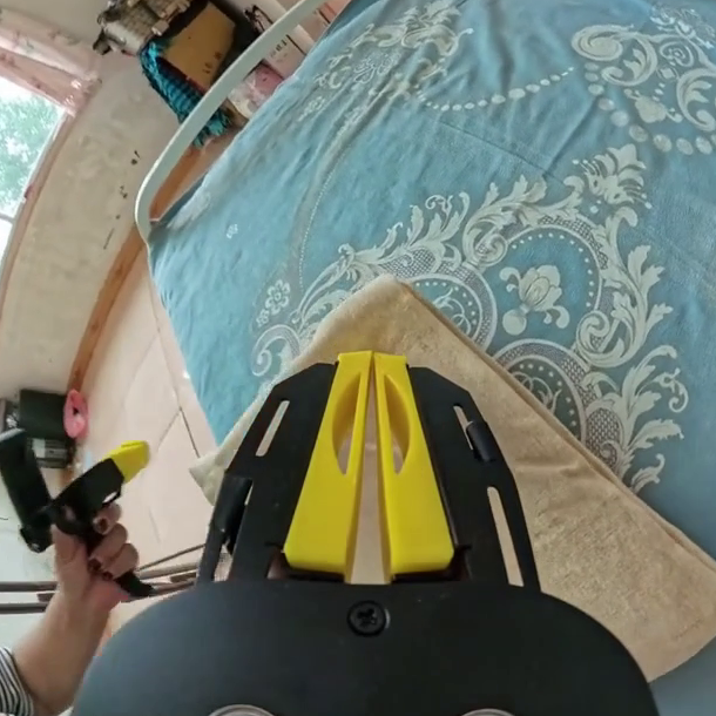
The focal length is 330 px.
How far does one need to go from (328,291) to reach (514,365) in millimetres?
214

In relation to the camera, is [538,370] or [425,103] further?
[425,103]

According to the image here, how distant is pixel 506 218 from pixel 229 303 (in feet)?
1.245

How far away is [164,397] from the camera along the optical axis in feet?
5.893

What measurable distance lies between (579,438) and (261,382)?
0.338 metres

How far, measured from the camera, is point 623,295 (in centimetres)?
20.6

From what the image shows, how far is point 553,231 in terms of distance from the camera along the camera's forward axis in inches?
9.66

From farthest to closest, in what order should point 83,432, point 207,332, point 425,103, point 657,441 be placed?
point 83,432
point 207,332
point 425,103
point 657,441

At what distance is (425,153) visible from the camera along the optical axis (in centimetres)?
33.5

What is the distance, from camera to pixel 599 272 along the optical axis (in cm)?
22.0

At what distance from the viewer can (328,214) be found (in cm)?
39.3

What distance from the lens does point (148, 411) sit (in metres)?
1.894

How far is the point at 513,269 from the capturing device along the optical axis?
0.260m

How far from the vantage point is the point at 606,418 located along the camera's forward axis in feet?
0.657

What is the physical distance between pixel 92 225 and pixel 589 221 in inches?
137.02

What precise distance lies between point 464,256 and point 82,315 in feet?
12.502

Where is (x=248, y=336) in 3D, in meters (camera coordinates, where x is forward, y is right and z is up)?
(0.420, -0.145, 0.029)

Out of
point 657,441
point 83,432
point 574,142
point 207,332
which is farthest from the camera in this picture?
point 83,432

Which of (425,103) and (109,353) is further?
(109,353)

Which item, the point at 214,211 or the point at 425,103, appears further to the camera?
the point at 214,211

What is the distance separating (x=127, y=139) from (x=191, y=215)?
2.562 meters

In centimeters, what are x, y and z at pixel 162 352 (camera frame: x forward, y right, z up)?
(193.3, -126.9, 3.8)

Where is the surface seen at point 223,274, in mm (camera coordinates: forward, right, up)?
(487, -212, 132)
